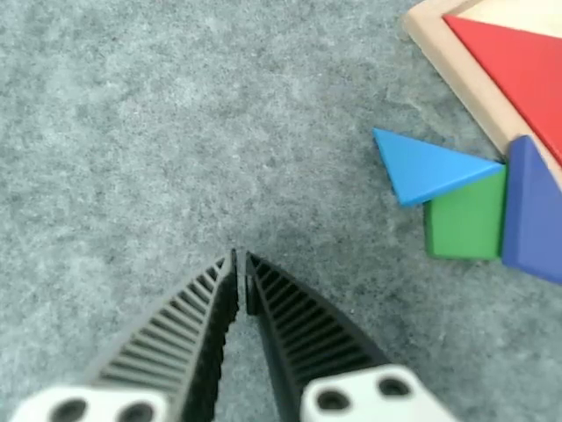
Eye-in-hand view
Need depth of the spot at [176, 243] from the camera.
1. 22.9 centimeters
2. 14.3 centimeters
3. 58.0 centimeters
4. 36.4 centimeters
2. 14.3 centimeters
Along the viewing direction, how far away is the spot at [349, 407]?
1. 1.4 centimeters
2. 3.1 centimeters
3. 6.9 centimeters
4. 15.1 centimeters
3. 6.9 centimeters
Compare the depth of the spot at [231, 347] and the spot at [101, 378]. Which is farther?
1. the spot at [101, 378]
2. the spot at [231, 347]
2. the spot at [231, 347]
Does the spot at [167, 331] or the spot at [135, 61] sit farther from the camera?
1. the spot at [167, 331]
2. the spot at [135, 61]
2. the spot at [135, 61]
